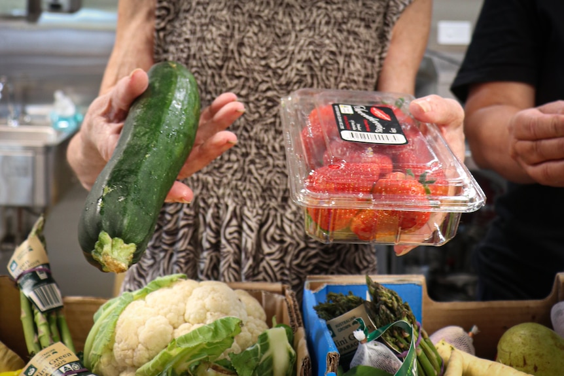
Query: Straight-line distance, the clear plastic punnet at pixel (x=372, y=169) to the asparagus bunch at pixel (x=39, y=320) in m? Round it. Reply in plain English.
Result: Looks like 0.39 m.
Query: Estimate depth: the clear plastic punnet. [m] Round it. Reply in plain English.
Result: The camera is 0.81 m from the clear plastic punnet.
Query: If I'm looking through this camera, how far away is the asparagus spear at pixel (x=29, y=325) in m? Round it. Reply in plain English.
Result: The asparagus spear at pixel (x=29, y=325) sits about 0.90 m away.
